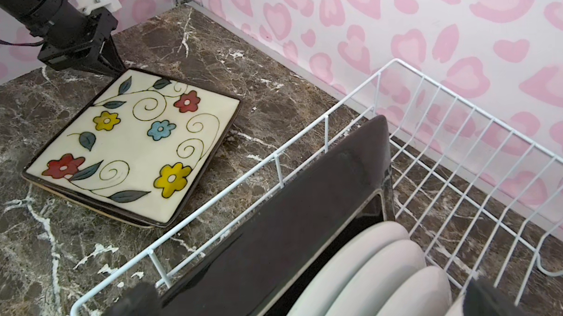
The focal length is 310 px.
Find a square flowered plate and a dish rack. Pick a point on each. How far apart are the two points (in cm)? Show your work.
Square flowered plate: at (127, 158), depth ≈ 41.3 cm
Dish rack: at (473, 171), depth ≈ 49.7 cm
Gap across the image ≈ 50.1 cm
Depth gap = 49.7 − 41.3 = 8.4 cm
Straight-line distance = √(gap across the image² + depth gap²) = √(50.1² + 8.4²) = 50.8 cm
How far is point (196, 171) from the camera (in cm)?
40.9
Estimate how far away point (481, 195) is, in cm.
47.1
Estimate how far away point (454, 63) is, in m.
0.44
